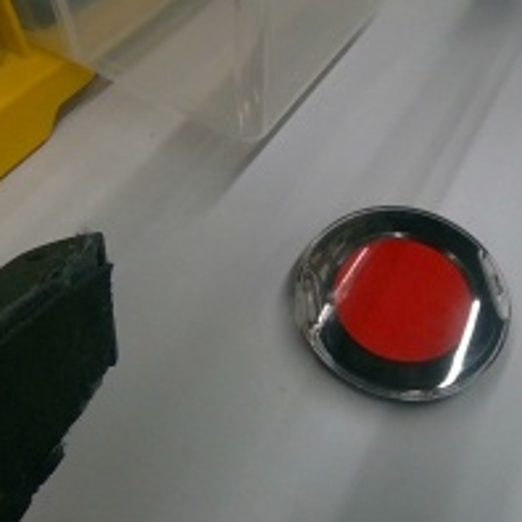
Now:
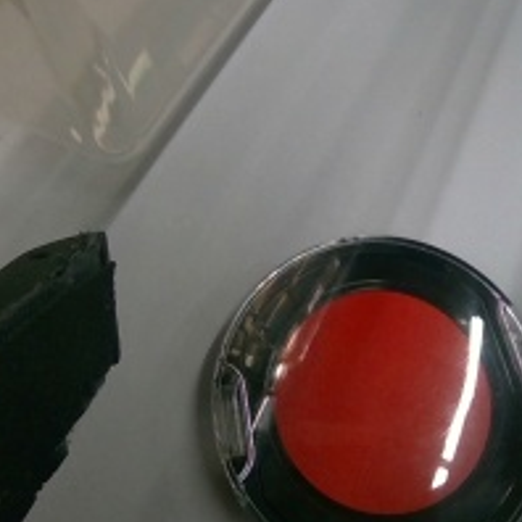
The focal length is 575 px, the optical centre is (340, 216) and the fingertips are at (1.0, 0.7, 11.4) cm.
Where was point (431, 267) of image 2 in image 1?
[438, 228]
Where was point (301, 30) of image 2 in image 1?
[358, 82]
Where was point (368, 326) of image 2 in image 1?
[395, 259]
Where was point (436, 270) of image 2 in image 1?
[441, 230]
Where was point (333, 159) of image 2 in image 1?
[374, 165]
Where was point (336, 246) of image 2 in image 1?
[376, 210]
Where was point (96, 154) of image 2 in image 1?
[236, 133]
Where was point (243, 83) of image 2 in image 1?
[318, 111]
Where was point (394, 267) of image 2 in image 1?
[413, 225]
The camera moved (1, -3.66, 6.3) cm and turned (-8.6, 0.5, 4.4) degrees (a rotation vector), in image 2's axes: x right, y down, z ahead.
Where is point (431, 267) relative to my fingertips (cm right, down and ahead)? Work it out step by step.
In image 1: (438, 228)
Lens distortion: small
With the camera's turn undone = (438, 228) rotated by (8.6, -0.5, -4.4) degrees = (431, 134)
Parallax in y = 134 − 267 = -133 px
Pixels from centre = 134 − 216 = -82 px
Depth = (focal length × move down − pixels from centre × move ahead) / parallax = (575 × (-3.66) − (-82) × 6.3) / (-133) = (-2104.5 − (-516.6)) / (-133) = -1587.9 / (-133) = 11.9 cm
Right of the camera = (x − centre x) × depth / focal length = (431 − 340) × 11.9 / 575 = 1.9 cm
Down from the camera = (y − centre y) × depth / focal length = (267 − 216) × 11.9 / 575 = 1.1 cm
Offset = (right, down, depth) − fingertips = (1.9, 1.1, 11.9) − (1.0, 0.7, 11.4) = (0.9, 0.4, 0.5) cm
Between the fingers? yes
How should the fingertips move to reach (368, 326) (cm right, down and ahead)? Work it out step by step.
In image 1: (395, 259)
Lens distortion: small
With the camera's turn undone = (395, 259) rotated by (8.6, -0.5, -4.4) degrees = (390, 168)
Parallax in y = 168 − 326 = -158 px
Pixels from centre = 168 − 216 = -48 px
Depth = (focal length × move down − pixels from centre × move ahead) / parallax = (575 × (-3.66) − (-48) × 6.3) / (-158) = (-2104.5 − (-302.4)) / (-158) = -1802.1 / (-158) = 11.4 cm
Right of the camera = (x − centre x) × depth / focal length = (368 − 340) × 11.4 / 575 = 0.6 cm
Down from the camera = (y − centre y) × depth / focal length = (326 − 216) × 11.4 / 575 = 2.2 cm
Offset = (right, down, depth) − fingertips = (0.6, 2.2, 11.4) − (1.0, 0.7, 11.4) = (-0.4, 1.5, 0.0) cm
Between the fingers? maybe
